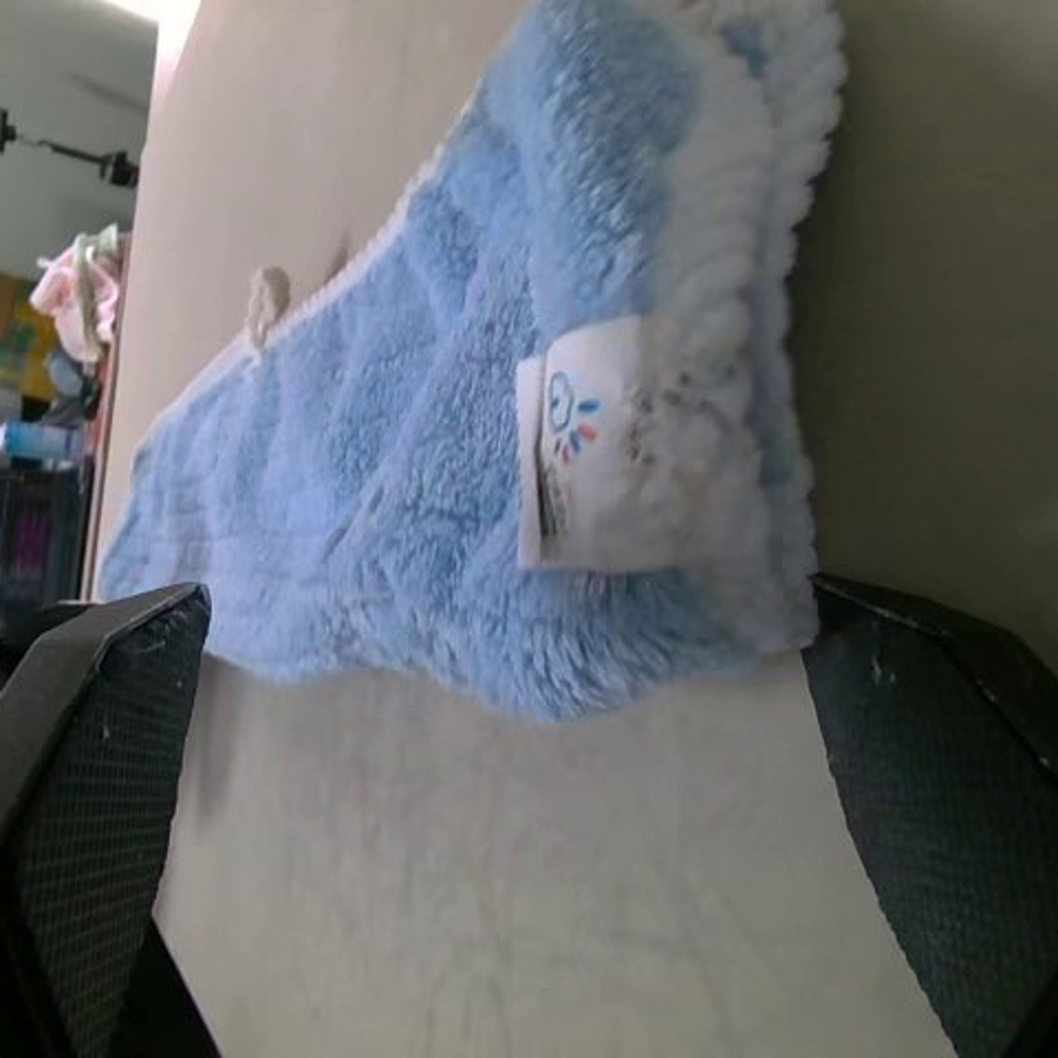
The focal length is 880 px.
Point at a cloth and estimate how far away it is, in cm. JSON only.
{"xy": [270, 486], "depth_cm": 23.7}
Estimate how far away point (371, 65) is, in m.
0.250
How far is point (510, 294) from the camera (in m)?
0.116
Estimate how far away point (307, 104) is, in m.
0.306
